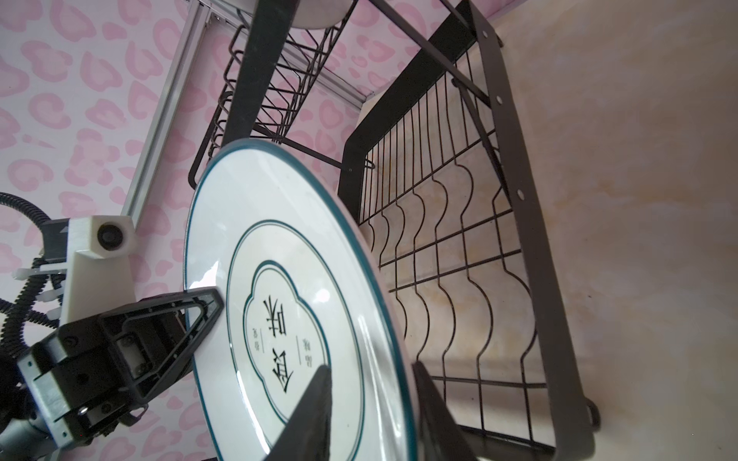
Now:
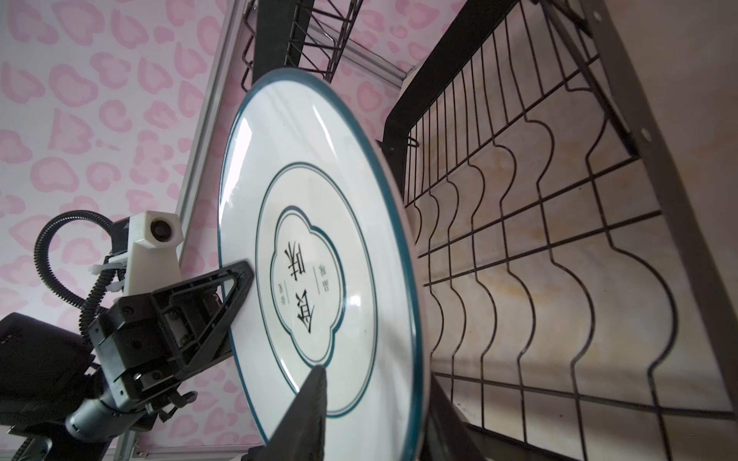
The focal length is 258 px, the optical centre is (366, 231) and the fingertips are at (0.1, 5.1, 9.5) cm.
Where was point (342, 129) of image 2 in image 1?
[319, 203]
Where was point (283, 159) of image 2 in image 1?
[260, 214]
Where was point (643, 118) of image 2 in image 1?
[521, 181]
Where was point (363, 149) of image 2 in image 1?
[339, 223]
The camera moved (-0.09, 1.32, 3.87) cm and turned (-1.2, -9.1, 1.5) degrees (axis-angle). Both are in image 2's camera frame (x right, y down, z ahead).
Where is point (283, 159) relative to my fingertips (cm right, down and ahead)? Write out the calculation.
Same point in image 1: (260, 214)
Lens distortion: small, but non-square pixels can throw off triangulation
Depth ≈ 13.6 cm
Right of the camera ≈ -4.4 cm
Down from the camera ≈ -3.6 cm
From the fingertips = (right, down, depth) − fingertips = (-4.4, -3.6, 13.6) − (0.1, 5.1, 9.5) = (-4.5, -8.7, 4.1) cm
Between the fingers? no
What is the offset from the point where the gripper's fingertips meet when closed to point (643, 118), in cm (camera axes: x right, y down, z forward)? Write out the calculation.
Same point in image 1: (521, 181)
Lens distortion: small
Corrected for the turn = (521, 181) rotated by (1.2, 9.1, -1.5) degrees = (582, 164)
Disparity in x = 582 − 643 = -61 px
Pixels from centre = 582 − 366 = 216 px
Depth = (focal length × move right − pixels from centre × move ahead) ÷ disparity = (258 × (-0.09) − 216 × 3.87) ÷ (-61) = (-23.22 − 835.92) ÷ (-61) = -859.14 ÷ (-61) = 14.1 cm
Right of the camera ≈ 15.2 cm
Down from the camera ≈ -5.8 cm
From the fingertips = (right, down, depth) − fingertips = (15.2, -5.8, 14.1) − (0.1, 5.1, 9.5) = (15.1, -10.9, 4.6) cm
Between the fingers? no
